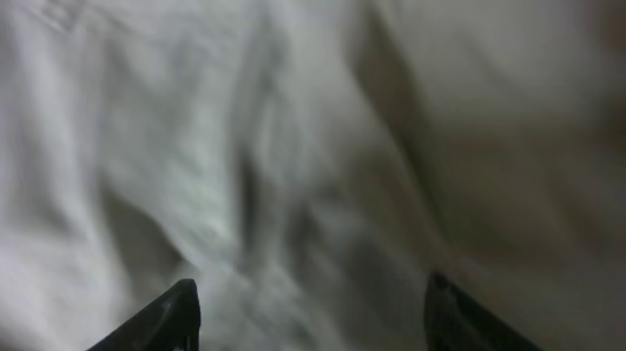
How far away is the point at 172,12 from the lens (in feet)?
0.53

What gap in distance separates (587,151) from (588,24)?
0.116 ft

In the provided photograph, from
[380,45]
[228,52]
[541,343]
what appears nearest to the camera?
[541,343]

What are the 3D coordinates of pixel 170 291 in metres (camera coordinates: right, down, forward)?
(-0.031, 0.026, 0.084)

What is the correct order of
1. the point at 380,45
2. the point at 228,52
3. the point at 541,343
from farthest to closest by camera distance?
the point at 228,52
the point at 380,45
the point at 541,343

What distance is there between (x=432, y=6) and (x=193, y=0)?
9.6 cm

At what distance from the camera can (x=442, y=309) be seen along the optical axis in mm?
84

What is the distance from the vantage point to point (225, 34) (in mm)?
149

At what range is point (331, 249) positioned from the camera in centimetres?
12.6

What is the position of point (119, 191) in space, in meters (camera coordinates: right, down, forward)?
(-0.083, 0.007, 0.162)

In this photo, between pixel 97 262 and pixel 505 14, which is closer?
pixel 505 14

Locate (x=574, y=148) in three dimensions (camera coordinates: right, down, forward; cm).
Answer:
(7.1, -0.7, 10.3)

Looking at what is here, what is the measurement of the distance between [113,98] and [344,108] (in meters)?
0.11

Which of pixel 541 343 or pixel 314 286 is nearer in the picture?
pixel 541 343

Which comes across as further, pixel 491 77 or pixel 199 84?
pixel 199 84

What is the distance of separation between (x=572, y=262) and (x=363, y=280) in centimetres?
5.6

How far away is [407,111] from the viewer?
0.12 meters

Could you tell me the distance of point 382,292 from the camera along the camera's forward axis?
118mm

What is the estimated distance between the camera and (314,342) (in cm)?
12.5

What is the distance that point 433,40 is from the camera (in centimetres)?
12.0

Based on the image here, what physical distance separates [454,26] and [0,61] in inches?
9.06

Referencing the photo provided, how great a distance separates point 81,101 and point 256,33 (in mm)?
94

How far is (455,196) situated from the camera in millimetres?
112
